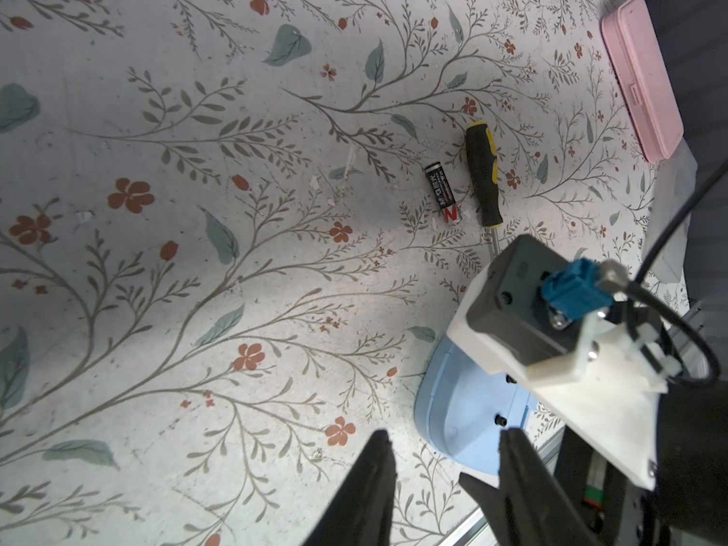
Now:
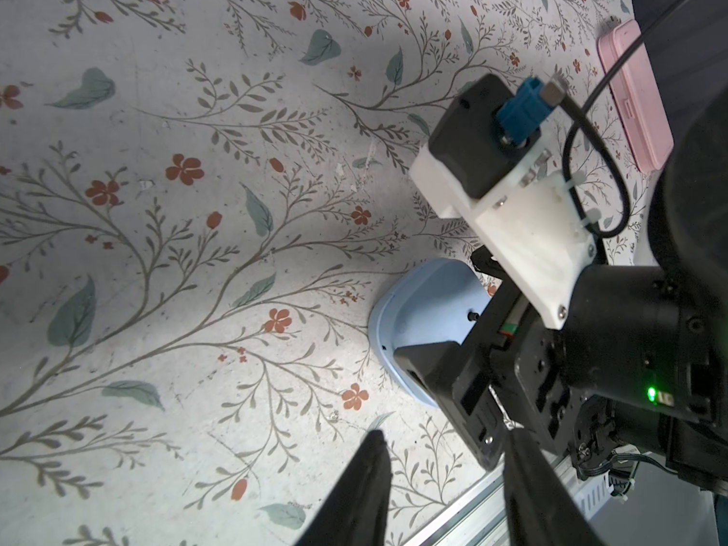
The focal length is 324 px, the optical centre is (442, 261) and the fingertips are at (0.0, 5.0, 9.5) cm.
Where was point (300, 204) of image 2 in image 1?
[270, 225]
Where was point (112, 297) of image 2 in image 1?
[50, 348]
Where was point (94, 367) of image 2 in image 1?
[31, 430]
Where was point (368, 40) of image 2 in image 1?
[343, 34]
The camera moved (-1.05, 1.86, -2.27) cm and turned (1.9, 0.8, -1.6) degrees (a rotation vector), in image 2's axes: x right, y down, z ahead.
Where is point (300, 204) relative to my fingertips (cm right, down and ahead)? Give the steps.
Same point in image 1: (270, 225)
Lens distortion: small
Corrected for the turn = (270, 225) rotated by (-1.9, -0.8, 1.6) degrees = (266, 231)
Shift in x = 266 - 300 = -34 px
Pixels from centre = 266 - 442 = -176 px
Depth = (focal length * move right - pixels from centre * move ahead) / shift = (324 * (-1.05) - (-176) * (-2.27)) / (-34) = (-340.2 - 399.52) / (-34) = -739.72 / (-34) = 21.8 cm
Right of the camera: about -9.5 cm
Down from the camera: about -3.6 cm
From the fingertips = (right, down, depth) - fingertips = (-9.5, -3.6, 21.8) - (0.0, 5.0, 9.5) = (-9.5, -8.6, 12.3) cm
Would closing now pinch that exact spot? no
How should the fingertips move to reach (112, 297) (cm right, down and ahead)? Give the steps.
Same point in image 1: (50, 348)
Lens distortion: small
Corrected for the turn = (50, 348) rotated by (-1.9, -0.8, 1.6) degrees = (32, 350)
Shift in x = 32 - 112 = -80 px
Pixels from centre = 32 - 442 = -410 px
Depth = (focal length * move right - pixels from centre * move ahead) / shift = (324 * (-1.05) - (-410) * (-2.27)) / (-80) = (-340.2 - 930.7) / (-80) = -1270.9 / (-80) = 15.9 cm
Right of the camera: about -16.2 cm
Down from the camera: about 1.6 cm
From the fingertips = (right, down, depth) - fingertips = (-16.2, 1.6, 15.9) - (0.0, 5.0, 9.5) = (-16.2, -3.4, 6.4) cm
Would closing now pinch that exact spot? no
